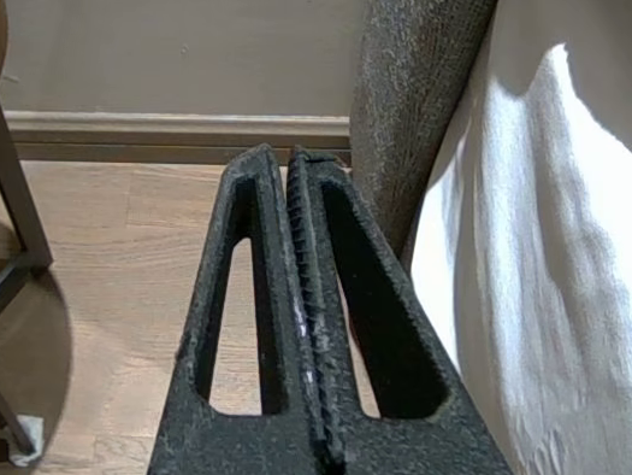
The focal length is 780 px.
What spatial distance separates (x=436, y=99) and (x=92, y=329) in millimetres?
705

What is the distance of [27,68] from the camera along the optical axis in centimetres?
99.2

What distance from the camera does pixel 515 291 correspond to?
0.39m

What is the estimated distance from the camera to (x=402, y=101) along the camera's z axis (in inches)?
18.09

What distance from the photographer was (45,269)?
3.478ft

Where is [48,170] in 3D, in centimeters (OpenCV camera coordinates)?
(-43.4, -10.8, 119.5)

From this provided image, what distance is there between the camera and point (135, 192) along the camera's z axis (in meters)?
1.17

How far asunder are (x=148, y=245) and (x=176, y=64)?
0.889 feet

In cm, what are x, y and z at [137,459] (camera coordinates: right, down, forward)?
(-21.0, 26.1, 88.7)

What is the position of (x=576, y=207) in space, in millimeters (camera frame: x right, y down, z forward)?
(106, -13, 335)

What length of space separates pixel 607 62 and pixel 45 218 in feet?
3.17

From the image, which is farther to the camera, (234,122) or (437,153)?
(234,122)

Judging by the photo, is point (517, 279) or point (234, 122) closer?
point (517, 279)

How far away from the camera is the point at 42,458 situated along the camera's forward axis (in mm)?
878

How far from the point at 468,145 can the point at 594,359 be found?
0.481 feet

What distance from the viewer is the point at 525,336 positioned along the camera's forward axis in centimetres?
38.1

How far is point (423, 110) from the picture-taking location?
1.463ft

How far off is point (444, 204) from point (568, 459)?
0.17 m

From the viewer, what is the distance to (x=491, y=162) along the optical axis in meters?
0.40

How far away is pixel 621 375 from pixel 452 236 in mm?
173
